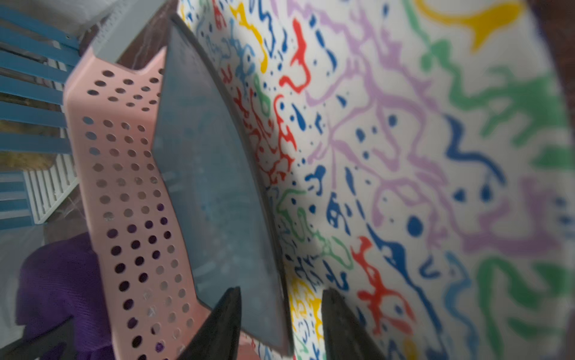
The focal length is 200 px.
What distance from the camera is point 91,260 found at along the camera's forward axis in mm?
165

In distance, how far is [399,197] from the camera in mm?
62

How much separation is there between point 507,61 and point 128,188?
10.28 inches

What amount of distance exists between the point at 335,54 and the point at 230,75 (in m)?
0.071

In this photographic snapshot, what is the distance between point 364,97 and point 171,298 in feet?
0.776

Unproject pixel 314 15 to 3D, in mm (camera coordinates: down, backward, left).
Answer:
(-52, -69, -11)

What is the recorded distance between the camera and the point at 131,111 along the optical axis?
22.0cm

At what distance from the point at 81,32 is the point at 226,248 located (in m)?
0.440

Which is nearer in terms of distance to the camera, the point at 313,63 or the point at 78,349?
the point at 313,63

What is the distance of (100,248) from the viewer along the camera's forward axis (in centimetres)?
17.5

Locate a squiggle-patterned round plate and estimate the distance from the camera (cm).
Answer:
(405, 156), 5.8 cm

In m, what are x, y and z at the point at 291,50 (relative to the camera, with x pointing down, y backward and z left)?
(-0.048, -0.079, -0.004)

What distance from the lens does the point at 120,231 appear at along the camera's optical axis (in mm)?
189

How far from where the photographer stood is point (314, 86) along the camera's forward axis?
0.247 feet

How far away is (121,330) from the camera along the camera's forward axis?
6.64 inches

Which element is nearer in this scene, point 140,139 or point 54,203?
point 140,139

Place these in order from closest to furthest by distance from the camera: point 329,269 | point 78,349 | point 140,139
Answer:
point 329,269 < point 78,349 < point 140,139

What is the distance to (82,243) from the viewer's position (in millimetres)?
171
